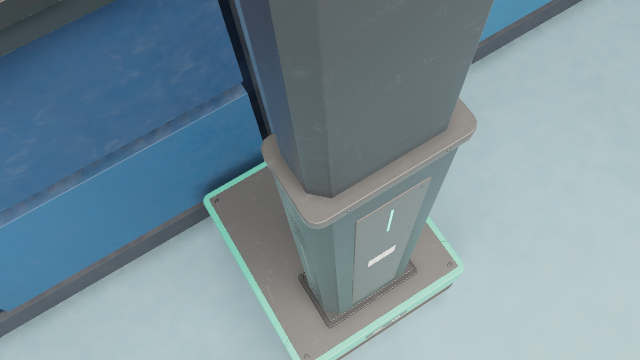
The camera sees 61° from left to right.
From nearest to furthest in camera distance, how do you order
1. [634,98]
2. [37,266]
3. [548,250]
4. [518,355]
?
[37,266]
[518,355]
[548,250]
[634,98]

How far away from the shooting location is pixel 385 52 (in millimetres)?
335

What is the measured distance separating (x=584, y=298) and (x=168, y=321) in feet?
3.314

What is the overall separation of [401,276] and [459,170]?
470 millimetres

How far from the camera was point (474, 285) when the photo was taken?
1.339 meters

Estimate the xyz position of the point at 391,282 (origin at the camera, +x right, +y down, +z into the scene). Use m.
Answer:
(0.142, 0.204, 1.090)

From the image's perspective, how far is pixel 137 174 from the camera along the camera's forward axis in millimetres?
1036

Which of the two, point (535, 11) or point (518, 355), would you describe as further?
point (535, 11)

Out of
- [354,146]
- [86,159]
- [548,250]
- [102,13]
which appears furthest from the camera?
[548,250]

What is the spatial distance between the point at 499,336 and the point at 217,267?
0.706 meters

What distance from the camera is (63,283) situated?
128.4 centimetres

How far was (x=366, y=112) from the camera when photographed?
392 millimetres

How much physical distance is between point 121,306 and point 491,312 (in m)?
0.906

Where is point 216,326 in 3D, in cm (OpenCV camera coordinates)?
(-25.2, 35.6, 133.0)

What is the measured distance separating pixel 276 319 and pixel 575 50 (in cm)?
115.7

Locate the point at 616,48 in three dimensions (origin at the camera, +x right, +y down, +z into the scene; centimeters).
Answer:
(85.3, -37.8, 157.3)

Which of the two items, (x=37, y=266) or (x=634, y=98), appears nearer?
(x=37, y=266)

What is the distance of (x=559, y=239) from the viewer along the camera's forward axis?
137.3cm

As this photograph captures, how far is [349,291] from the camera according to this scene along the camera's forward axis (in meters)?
0.906

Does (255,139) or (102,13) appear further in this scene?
(255,139)

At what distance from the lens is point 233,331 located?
132.4 cm

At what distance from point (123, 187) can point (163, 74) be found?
30.0 cm

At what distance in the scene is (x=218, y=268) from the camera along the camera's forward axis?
1383 mm
